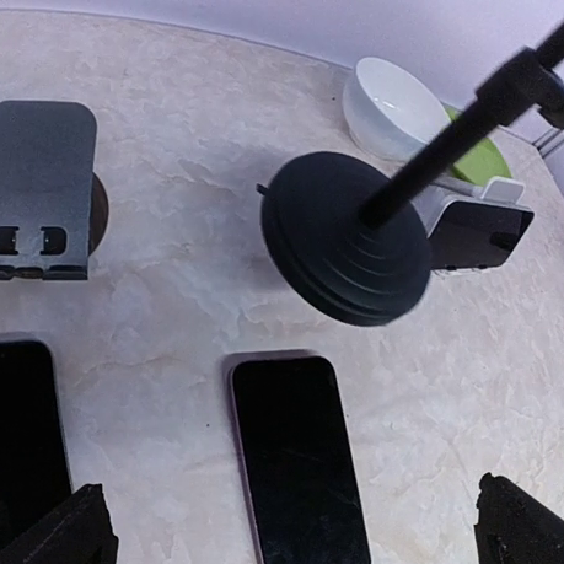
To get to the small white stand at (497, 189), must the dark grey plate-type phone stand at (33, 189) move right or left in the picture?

Right

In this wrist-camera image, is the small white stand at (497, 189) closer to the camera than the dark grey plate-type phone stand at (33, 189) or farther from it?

Farther

